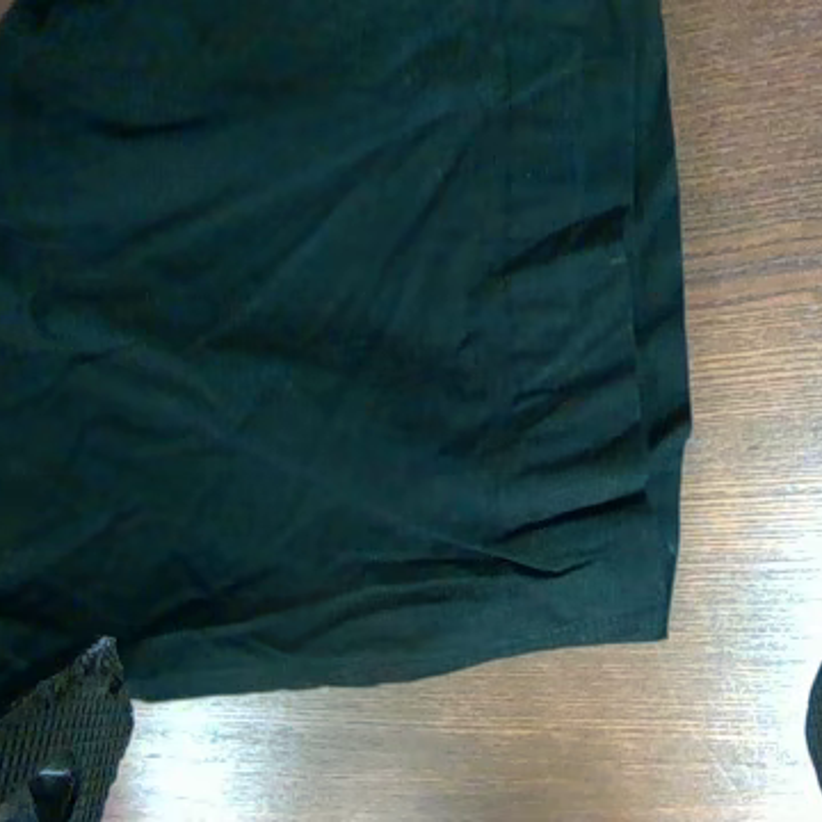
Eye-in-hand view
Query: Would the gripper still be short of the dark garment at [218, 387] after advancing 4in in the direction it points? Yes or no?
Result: Yes
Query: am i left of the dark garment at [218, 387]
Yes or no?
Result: No
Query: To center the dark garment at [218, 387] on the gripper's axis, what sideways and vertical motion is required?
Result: Left: 4.3in / down: 2.1in
